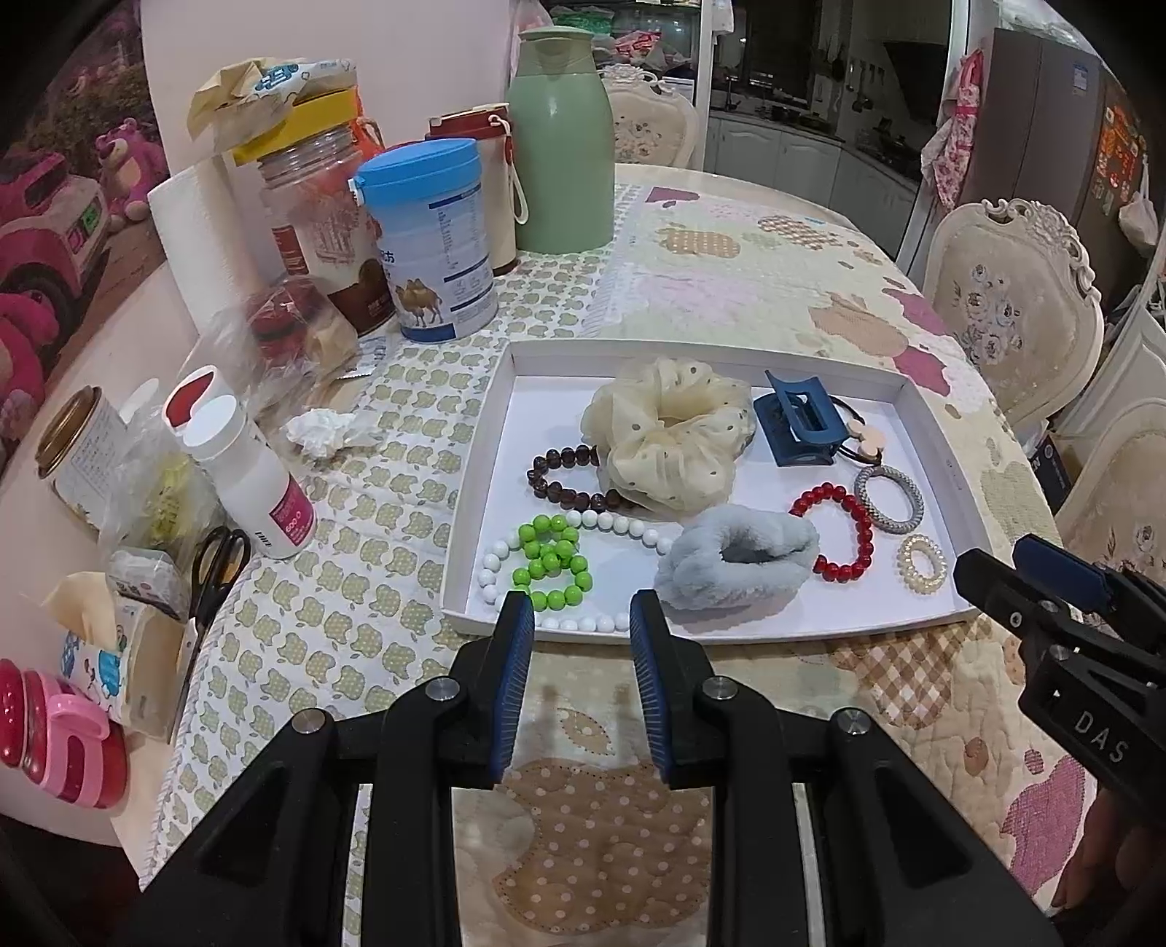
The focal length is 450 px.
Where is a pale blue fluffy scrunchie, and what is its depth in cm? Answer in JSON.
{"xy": [722, 544], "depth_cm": 19.1}
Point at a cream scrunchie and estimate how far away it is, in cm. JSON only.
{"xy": [670, 425], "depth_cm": 27.8}
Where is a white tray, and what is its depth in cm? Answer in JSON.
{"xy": [540, 389], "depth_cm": 32.9}
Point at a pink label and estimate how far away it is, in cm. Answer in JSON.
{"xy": [293, 514], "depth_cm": 23.7}
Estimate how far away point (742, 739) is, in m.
0.062
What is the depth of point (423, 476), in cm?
28.5
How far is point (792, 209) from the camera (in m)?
0.640
